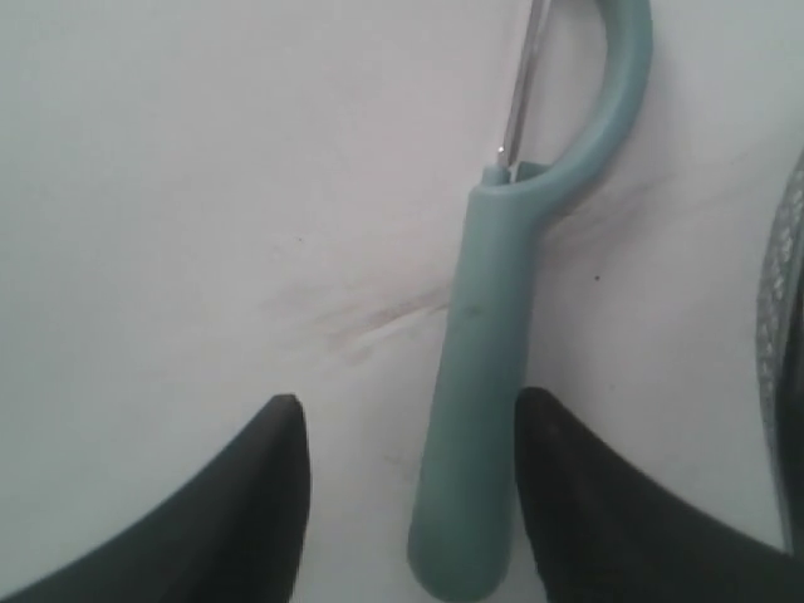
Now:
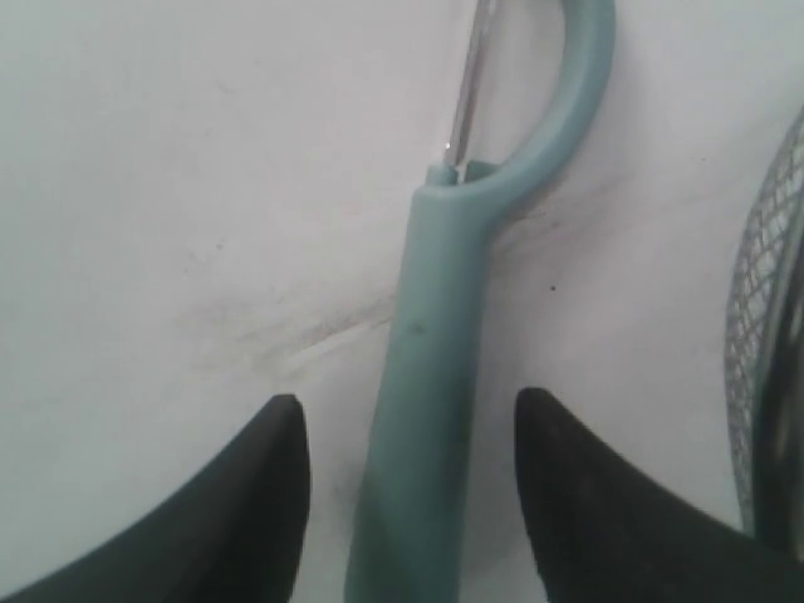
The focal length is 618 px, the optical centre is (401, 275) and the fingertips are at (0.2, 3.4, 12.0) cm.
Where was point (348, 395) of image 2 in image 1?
[410, 373]
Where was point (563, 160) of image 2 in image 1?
[607, 159]
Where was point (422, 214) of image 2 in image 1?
[477, 211]
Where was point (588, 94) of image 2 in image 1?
[629, 98]
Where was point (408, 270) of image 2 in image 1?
[466, 260]
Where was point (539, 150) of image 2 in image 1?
[585, 150]
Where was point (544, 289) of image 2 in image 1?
[589, 279]
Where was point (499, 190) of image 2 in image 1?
[547, 188]
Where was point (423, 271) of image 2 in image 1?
[479, 261]
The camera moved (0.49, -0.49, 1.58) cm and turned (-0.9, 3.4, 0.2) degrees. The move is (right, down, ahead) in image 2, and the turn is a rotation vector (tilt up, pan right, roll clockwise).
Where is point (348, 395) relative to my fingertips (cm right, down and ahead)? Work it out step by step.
Match in image 1: (410, 373)
Lens distortion: small
With the camera's turn undone = (410, 373) rotated by (0.9, -3.4, -0.2) degrees = (374, 363)
Disparity in y = 363 − 395 = -32 px
Pixels from centre = 363 − 275 = 88 px
Depth = (focal length × move down − pixels from centre × move ahead) / disparity = (618 × (-0.49) − 88 × 1.58) / (-32) = (-302.82 − 139.04) / (-32) = -441.86 / (-32) = 13.8 cm
Right of the camera = (x − centre x) × depth / focal length = (348 − 401) × 13.8 / 618 = -1.2 cm
Down from the camera = (y − centre y) × depth / focal length = (395 − 275) × 13.8 / 618 = 2.7 cm
Offset = (right, down, depth) − fingertips = (-1.2, 2.7, 13.8) − (0.2, 3.4, 12.0) = (-1.4, -0.7, 1.8) cm
Between the fingers? no
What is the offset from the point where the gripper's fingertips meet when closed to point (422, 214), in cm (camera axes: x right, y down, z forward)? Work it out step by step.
Match in image 1: (477, 211)
Lens distortion: small
With the camera's turn undone = (477, 211) rotated by (0.9, -3.4, -0.2) degrees = (440, 201)
Disparity in x = 440 − 422 = 18 px
Pixels from centre = 440 − 401 = 39 px
Depth = (focal length × move right − pixels from centre × move ahead) / disparity = (618 × 0.49 − 39 × 1.58) / 18 = (302.82 − 61.62) / 18 = 241.2 / 18 = 13.4 cm
Right of the camera = (x − centre x) × depth / focal length = (422 − 401) × 13.4 / 618 = 0.5 cm
Down from the camera = (y − centre y) × depth / focal length = (214 − 275) × 13.4 / 618 = -1.3 cm
Offset = (right, down, depth) − fingertips = (0.5, -1.3, 13.4) − (0.2, 3.4, 12.0) = (0.3, -4.7, 1.4) cm
Between the fingers? no
